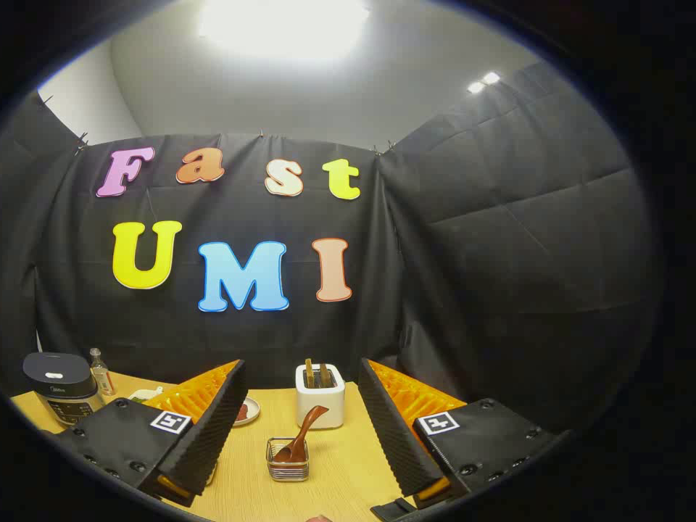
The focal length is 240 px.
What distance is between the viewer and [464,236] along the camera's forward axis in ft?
2.659

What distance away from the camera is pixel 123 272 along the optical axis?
1.995ft

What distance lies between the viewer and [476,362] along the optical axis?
694 millimetres

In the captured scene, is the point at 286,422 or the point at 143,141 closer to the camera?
the point at 286,422

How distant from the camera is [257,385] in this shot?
0.787 metres

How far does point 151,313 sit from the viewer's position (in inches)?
25.66

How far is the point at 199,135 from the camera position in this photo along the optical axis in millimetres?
914

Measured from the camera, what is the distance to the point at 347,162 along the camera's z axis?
1.276 meters

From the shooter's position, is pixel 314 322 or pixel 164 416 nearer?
pixel 164 416

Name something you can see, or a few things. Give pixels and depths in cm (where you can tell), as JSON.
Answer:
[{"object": "cooker", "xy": [59, 386]}, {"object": "white toaster", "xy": [320, 394], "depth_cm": 47.4}, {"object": "little bottle", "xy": [98, 371]}, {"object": "small plate", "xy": [246, 411], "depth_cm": 51.5}, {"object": "wire chopstick holder", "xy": [287, 459]}]

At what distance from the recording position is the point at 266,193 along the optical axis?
0.997m

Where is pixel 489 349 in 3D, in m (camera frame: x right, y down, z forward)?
(0.524, 0.341, 0.658)

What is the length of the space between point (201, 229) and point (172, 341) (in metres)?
0.553

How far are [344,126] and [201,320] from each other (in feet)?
6.936

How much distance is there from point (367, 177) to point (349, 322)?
3.041 feet

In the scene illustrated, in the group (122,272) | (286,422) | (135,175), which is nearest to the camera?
(286,422)

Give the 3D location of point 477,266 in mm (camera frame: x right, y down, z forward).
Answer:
(476, 19, 752)

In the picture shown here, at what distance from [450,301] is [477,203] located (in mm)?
443
